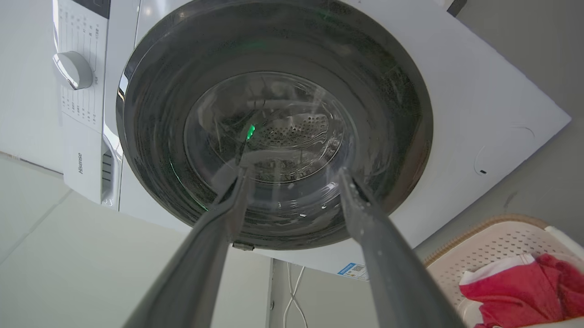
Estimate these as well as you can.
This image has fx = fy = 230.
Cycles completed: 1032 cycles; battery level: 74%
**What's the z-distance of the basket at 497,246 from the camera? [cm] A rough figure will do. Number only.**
36

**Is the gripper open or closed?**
It is open.

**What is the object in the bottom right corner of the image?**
It is a light-coloured laundry basket with red and white fabric in it.

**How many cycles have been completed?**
A total of 1032 cycles have been completed.

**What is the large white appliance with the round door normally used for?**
Washing clothes.

